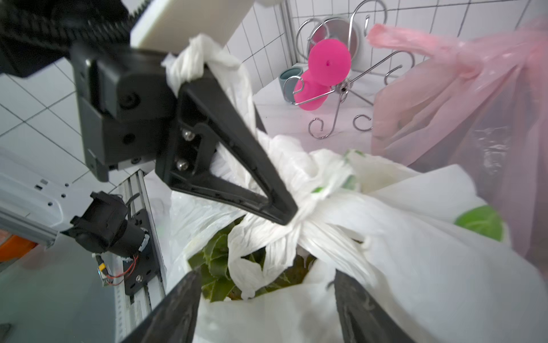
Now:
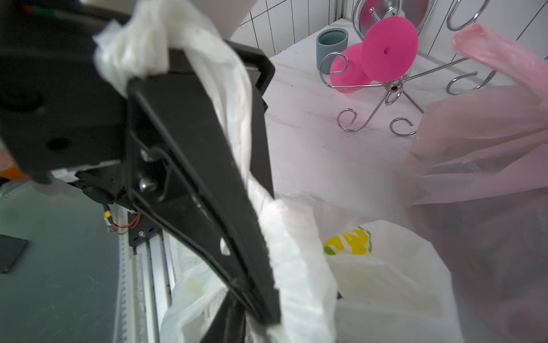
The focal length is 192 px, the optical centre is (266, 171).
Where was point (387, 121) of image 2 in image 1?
[349, 122]
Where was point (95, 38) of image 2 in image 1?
moved
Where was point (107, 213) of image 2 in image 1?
[101, 266]
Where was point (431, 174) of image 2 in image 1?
[393, 144]
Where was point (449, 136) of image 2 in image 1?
[396, 112]
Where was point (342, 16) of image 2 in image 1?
[297, 62]
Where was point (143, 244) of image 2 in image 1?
[141, 290]
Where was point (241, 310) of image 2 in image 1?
on the gripper
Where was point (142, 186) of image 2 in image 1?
moved
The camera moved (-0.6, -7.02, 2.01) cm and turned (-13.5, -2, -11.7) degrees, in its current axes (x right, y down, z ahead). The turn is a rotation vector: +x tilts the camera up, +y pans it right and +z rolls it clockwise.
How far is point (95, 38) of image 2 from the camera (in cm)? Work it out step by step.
In image 1: it moved, so can't triangulate
Depth ≈ 4.7 cm
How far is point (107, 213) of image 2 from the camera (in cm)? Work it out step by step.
In image 1: (101, 266)
Lens distortion: small, but non-square pixels can throw off triangulation
Depth ≈ 40.8 cm
